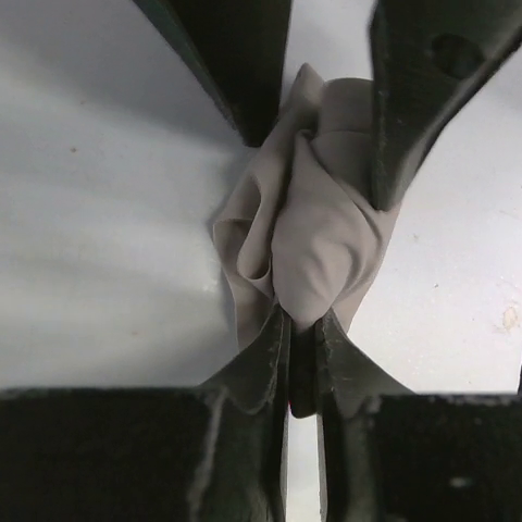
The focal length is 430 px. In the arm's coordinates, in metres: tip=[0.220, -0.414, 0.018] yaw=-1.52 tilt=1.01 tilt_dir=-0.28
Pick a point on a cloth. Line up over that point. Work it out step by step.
Cloth: pixel (300, 239)
Going straight down, the gripper lands at: (291, 313)
Error right in the picture ≈ -0.012 m (measured in the arm's xy plane; from this camera angle, the point appears right of the landing spot)
Error up in the picture ≈ 0.024 m
Picture right, in the arm's axes = (cos(yaw), sin(yaw)) = (cos(-1.52), sin(-1.52)) = (0.051, -0.999)
Picture up, in the arm's axes = (-sin(yaw), cos(yaw)) = (0.999, 0.051)
Move = error right × picture right + error up × picture up = -0.012 × (0.051, -0.999) + 0.024 × (0.999, 0.051) = (0.023, 0.013) m
Goal = tip + move = (0.220, -0.414) + (0.023, 0.013) = (0.243, -0.401) m
Length of the move = √(0.023² + 0.013²) = 0.026 m
Lined up already (within 0.02 m)? 0.026 ≥ 0.02, so no
